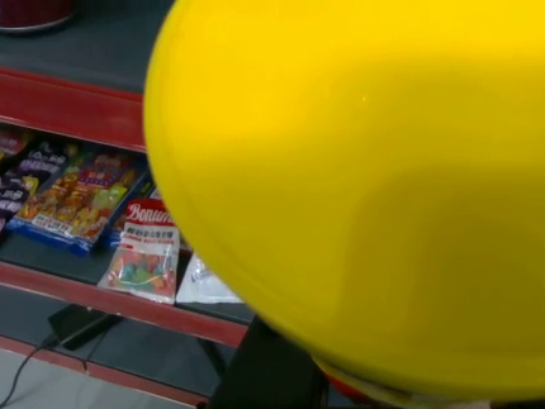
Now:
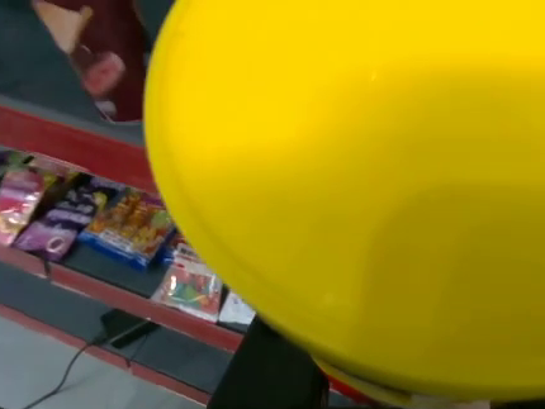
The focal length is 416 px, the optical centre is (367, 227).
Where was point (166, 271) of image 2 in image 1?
[113, 254]
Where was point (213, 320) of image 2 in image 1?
[170, 302]
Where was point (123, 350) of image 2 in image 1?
[78, 350]
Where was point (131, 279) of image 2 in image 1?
[73, 266]
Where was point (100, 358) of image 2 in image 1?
[53, 363]
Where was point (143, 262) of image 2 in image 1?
[86, 246]
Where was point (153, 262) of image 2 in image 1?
[97, 246]
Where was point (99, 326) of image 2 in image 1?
[48, 326]
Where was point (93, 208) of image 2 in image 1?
[23, 193]
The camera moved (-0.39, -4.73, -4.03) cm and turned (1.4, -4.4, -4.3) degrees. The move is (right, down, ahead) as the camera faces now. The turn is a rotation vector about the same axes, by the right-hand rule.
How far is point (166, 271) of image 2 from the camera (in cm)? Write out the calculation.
Same point in image 1: (113, 254)
Lens distortion: small
Corrected for the turn = (113, 254) rotated by (-1.4, 4.4, 4.3) degrees = (153, 246)
Disparity in y = 246 - 271 = -25 px
Pixels from centre = 246 - 227 = 19 px
Depth = (focal length * move down - pixels from centre * move ahead) / disparity = (416 * (-4.73) - 19 * (-4.03)) / (-25) = (-1967.68 - (-76.57)) / (-25) = -1891.11 / (-25) = 75.6 cm
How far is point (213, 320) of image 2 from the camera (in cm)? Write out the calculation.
Same point in image 1: (170, 302)
Lens distortion: small
Corrected for the turn = (170, 302) rotated by (-1.4, 4.4, 4.3) degrees = (202, 296)
Disparity in y = 296 - 320 = -24 px
Pixels from centre = 296 - 227 = 69 px
Depth = (focal length * move down - pixels from centre * move ahead) / disparity = (416 * (-4.73) - 69 * (-4.03)) / (-24) = (-1967.68 - (-278.07)) / (-24) = -1689.61 / (-24) = 70.4 cm
